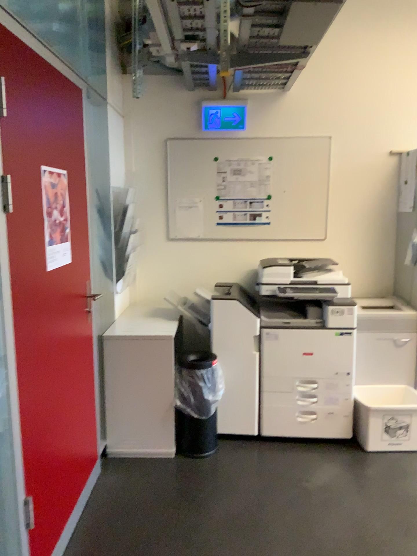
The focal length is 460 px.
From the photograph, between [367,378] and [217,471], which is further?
[367,378]

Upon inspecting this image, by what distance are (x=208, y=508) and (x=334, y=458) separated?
893 mm

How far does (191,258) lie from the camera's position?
3.54 m

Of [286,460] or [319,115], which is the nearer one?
[286,460]

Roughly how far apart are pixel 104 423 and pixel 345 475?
1441 millimetres

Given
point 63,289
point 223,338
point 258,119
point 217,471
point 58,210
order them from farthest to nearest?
point 258,119, point 223,338, point 217,471, point 63,289, point 58,210

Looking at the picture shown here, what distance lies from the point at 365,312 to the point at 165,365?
135 cm

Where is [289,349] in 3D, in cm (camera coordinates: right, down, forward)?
(51, 49, 291)

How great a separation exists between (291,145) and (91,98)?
148cm

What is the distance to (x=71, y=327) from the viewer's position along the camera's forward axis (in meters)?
2.23

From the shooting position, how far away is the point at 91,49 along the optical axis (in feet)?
9.44

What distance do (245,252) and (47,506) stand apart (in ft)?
7.12

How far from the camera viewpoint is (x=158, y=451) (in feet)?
9.20

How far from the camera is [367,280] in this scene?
11.6ft

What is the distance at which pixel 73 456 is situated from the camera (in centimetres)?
222

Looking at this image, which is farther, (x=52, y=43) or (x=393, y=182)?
(x=393, y=182)

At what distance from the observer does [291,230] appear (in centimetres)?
348

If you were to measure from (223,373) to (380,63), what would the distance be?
2444mm

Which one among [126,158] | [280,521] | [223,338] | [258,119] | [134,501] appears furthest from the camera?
[258,119]

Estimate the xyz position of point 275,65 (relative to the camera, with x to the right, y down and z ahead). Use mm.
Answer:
(369, -1119, 2498)

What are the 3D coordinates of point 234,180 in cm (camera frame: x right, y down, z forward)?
(20, -68, 343)

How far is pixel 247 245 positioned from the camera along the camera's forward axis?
351cm

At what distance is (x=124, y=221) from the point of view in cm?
308
